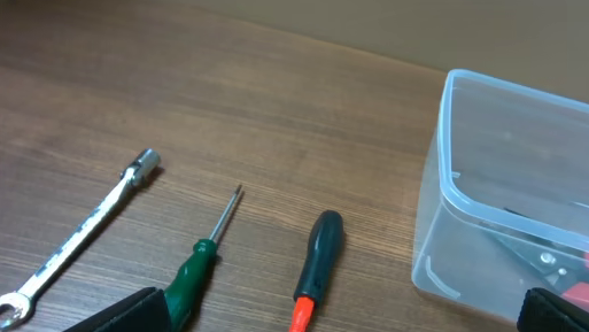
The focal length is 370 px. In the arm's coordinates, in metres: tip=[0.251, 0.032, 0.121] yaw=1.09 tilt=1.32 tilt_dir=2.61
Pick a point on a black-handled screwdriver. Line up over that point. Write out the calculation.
Black-handled screwdriver: at (314, 277)
Where the gripper would land: below the picture
Gap right in the picture ≈ 0.001 m
Gap up in the picture ≈ 0.089 m
Picture right, in the arm's axes = (cos(yaw), sin(yaw)) = (cos(1.09), sin(1.09)) = (0.462, 0.887)
Picture up, in the arm's axes = (-sin(yaw), cos(yaw)) = (-0.887, 0.462)
Move = gap right × picture right + gap up × picture up = 0.001 × (0.462, 0.887) + 0.089 × (-0.887, 0.462) = (-0.078, 0.042) m
New position = tip + move = (0.251, 0.032) + (-0.078, 0.042) = (0.173, 0.074) m
Distance to move = √((-0.078)² + 0.042²) = 0.089 m
Already lined up (within 0.02 m)? 0.089 ≥ 0.02, so no
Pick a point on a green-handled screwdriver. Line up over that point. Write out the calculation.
Green-handled screwdriver: at (199, 277)
Where the gripper would land: below the picture
Gap right in the picture ≈ -0.069 m
Gap up in the picture ≈ 0.083 m
Picture right, in the arm's axes = (cos(yaw), sin(yaw)) = (cos(1.09), sin(1.09)) = (0.462, 0.887)
Picture up, in the arm's axes = (-sin(yaw), cos(yaw)) = (-0.887, 0.462)
Move = gap right × picture right + gap up × picture up = -0.069 × (0.462, 0.887) + 0.083 × (-0.887, 0.462) = (-0.105, -0.023) m
New position = tip + move = (0.251, 0.032) + (-0.105, -0.023) = (0.146, 0.009) m
Distance to move = √((-0.105)² + (-0.023)²) = 0.107 m
Already lined up (within 0.02 m)? 0.107 ≥ 0.02, so no
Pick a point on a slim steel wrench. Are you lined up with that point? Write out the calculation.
Slim steel wrench: at (77, 242)
Where the gripper would land: below the picture
Gap right in the picture ≈ -0.152 m
Gap up in the picture ≈ 0.102 m
Picture right, in the arm's axes = (cos(yaw), sin(yaw)) = (cos(1.09), sin(1.09)) = (0.462, 0.887)
Picture up, in the arm's axes = (-sin(yaw), cos(yaw)) = (-0.887, 0.462)
Move = gap right × picture right + gap up × picture up = -0.152 × (0.462, 0.887) + 0.102 × (-0.887, 0.462) = (-0.161, -0.088) m
New position = tip + move = (0.251, 0.032) + (-0.161, -0.088) = (0.090, -0.056) m
Distance to move = √((-0.161)² + (-0.088)²) = 0.183 m
Lined up (within 0.02 m)? 0.183 ≥ 0.02, so no
